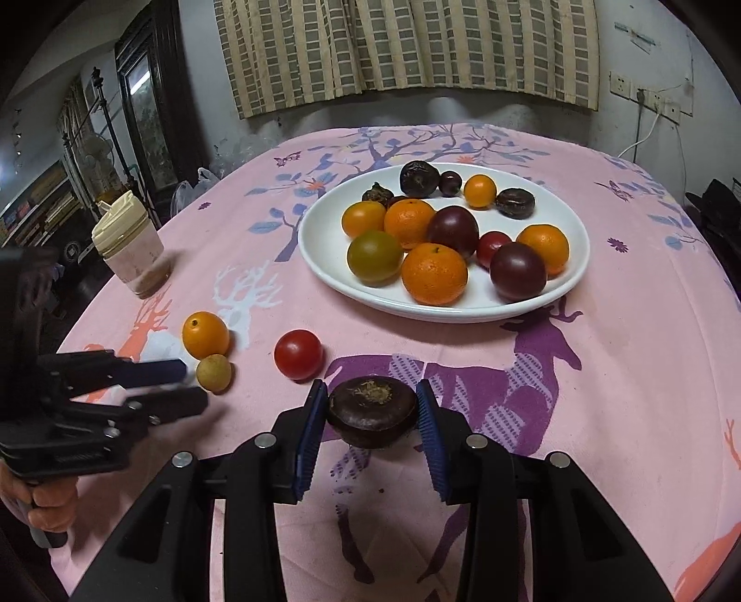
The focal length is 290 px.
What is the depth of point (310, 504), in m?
0.123
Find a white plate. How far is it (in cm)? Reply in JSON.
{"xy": [323, 241], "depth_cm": 24.5}
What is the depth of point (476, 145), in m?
0.409
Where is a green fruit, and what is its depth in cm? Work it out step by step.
Position in the image: (374, 253)
Opposite edges: (351, 270), (399, 242)
Span in the image = sqrt((399 - 351)**2 + (270 - 242)**2) = 56 px
Actual span ~ 3.9 cm
Depth = focal length * actual span / span in the image = 290 * 3.9 / 56 = 20.2 cm
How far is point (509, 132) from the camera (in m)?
0.462
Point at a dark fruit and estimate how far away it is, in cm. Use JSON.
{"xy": [518, 268], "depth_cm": 15.6}
